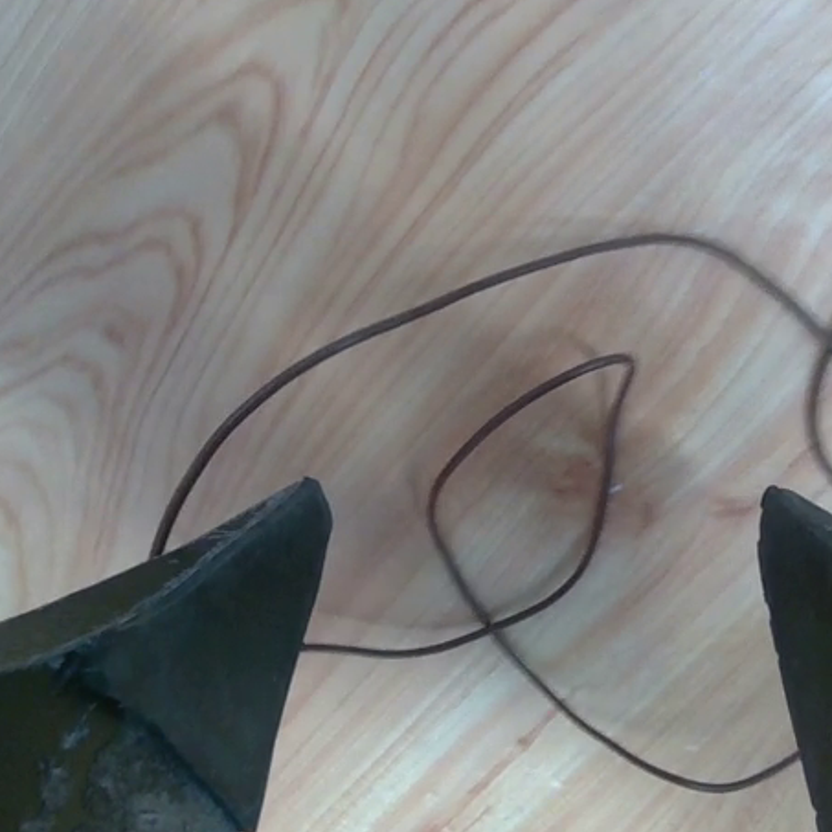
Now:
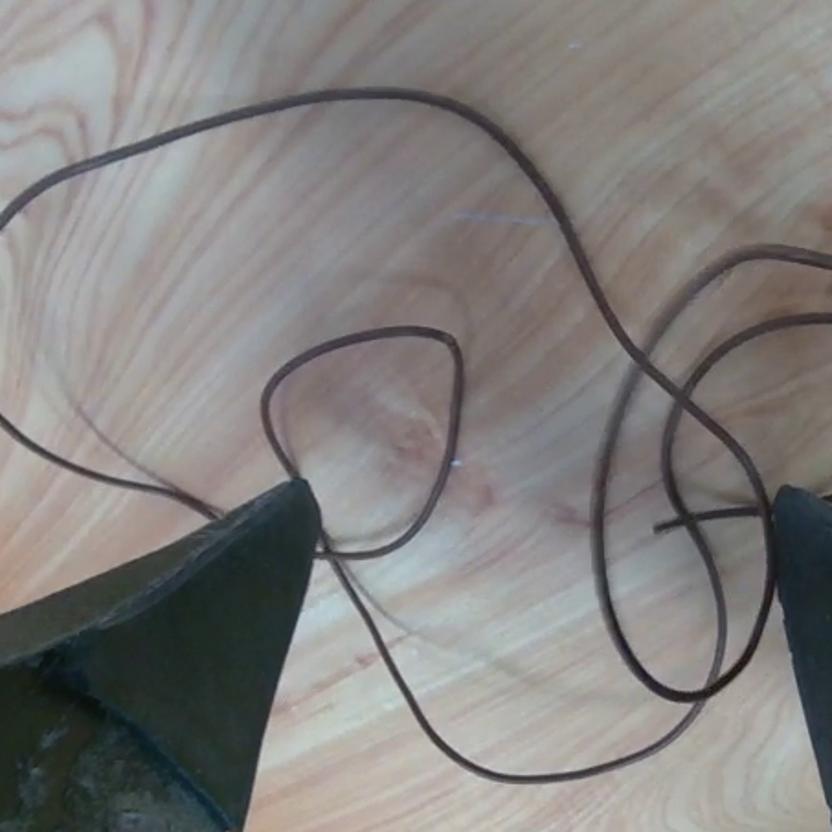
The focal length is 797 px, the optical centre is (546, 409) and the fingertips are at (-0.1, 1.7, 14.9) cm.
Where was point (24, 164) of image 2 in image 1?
[119, 286]
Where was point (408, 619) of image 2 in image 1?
[571, 677]
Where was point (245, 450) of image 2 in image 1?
[386, 543]
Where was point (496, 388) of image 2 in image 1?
[654, 397]
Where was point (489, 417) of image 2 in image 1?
[648, 430]
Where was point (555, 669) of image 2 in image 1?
[718, 681]
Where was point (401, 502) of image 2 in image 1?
[561, 547]
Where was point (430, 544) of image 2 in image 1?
[594, 584]
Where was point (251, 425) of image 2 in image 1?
[394, 512]
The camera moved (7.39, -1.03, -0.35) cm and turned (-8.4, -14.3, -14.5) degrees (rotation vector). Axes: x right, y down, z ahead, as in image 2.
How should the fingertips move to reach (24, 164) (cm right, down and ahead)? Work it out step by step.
Same point in image 1: (119, 286)
Lens distortion: small
Corrected for the turn = (119, 286) rotated by (8.4, 14.3, 14.5) degrees = (391, 105)
Parallax in x = 391 - 24 = 367 px
Pixels from centre = 391 - 546 = -155 px
Depth = (focal length * move right - pixels from centre * move ahead) / parallax = (797 * 7.39 - (-155) * (-0.35)) / 367 = (5889.83 - 54.25) / 367 = 5835.58 / 367 = 15.9 cm
Right of the camera: about -10.6 cm
Down from the camera: about -5.0 cm
From the fingertips = (right, down, depth) - fingertips = (-10.6, -5.0, 15.9) - (-0.1, 1.7, 14.9) = (-10.5, -6.7, 1.0) cm
Between the fingers? no
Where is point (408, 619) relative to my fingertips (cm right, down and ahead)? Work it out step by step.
Same point in image 1: (571, 677)
Lens distortion: small
Corrected for the turn = (571, 677) rotated by (8.4, 14.3, 14.5) degrees = (715, 581)
Parallax in x = 715 - 408 = 307 px
Pixels from centre = 715 - 546 = 169 px
Depth = (focal length * move right - pixels from centre * move ahead) / parallax = (797 * 7.39 - 169 * (-0.35)) / 307 = (5889.83 - (-59.15)) / 307 = 5948.98 / 307 = 19.4 cm
Right of the camera = (x - centre x) * depth / focal length = (408 - 546) * 19.4 / 797 = -3.4 cm
Down from the camera = (y - centre y) * depth / focal length = (619 - 409) * 19.4 / 797 = 5.1 cm
From the fingertips = (right, down, depth) - fingertips = (-3.4, 5.1, 19.4) - (-0.1, 1.7, 14.9) = (-3.3, 3.4, 4.5) cm
Between the fingers? no
